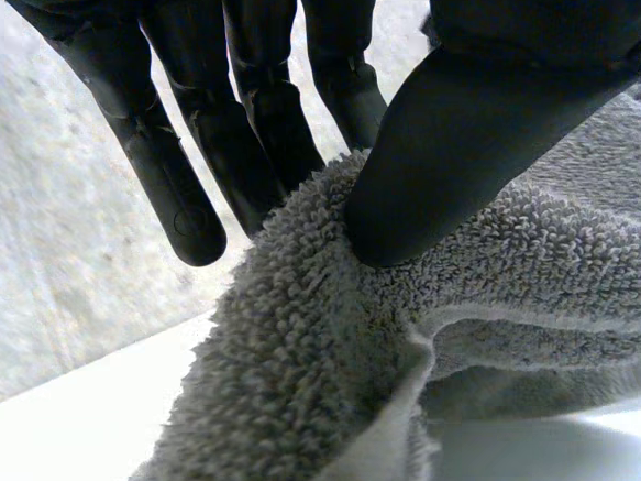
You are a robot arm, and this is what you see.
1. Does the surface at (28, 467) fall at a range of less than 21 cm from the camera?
No.
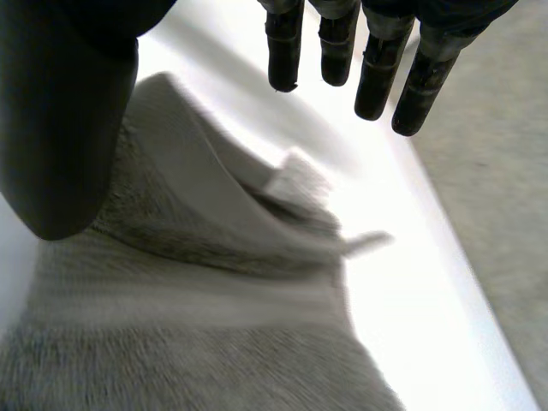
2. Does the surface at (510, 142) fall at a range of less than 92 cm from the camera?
Yes.
